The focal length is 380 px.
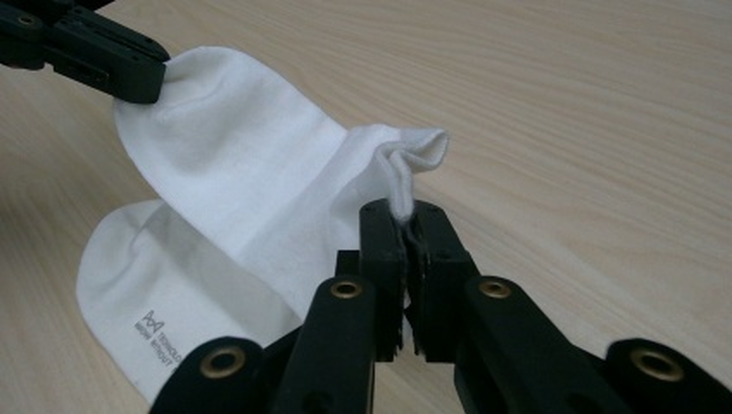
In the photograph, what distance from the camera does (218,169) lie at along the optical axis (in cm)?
17.6

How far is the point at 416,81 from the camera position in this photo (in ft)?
0.890

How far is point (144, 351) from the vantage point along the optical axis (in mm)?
180

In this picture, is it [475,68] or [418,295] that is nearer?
[418,295]

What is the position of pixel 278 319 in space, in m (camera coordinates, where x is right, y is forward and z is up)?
(-0.042, 0.181, -0.055)

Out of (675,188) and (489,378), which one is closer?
(489,378)

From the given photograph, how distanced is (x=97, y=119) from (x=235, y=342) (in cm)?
30.7

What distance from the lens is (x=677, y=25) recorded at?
0.905ft

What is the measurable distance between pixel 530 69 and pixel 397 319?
248 mm

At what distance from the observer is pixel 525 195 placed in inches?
8.13

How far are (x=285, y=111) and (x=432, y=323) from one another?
0.138 meters

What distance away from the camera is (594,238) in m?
0.188

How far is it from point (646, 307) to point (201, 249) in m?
0.222

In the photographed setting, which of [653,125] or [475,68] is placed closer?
[653,125]

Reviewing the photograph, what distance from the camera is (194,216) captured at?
16.7 cm

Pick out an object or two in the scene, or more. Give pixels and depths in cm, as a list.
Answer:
- sock (259, 164): 17.5 cm

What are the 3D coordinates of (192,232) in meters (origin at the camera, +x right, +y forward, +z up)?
(-0.100, 0.216, -0.015)

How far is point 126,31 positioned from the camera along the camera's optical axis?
0.168 m
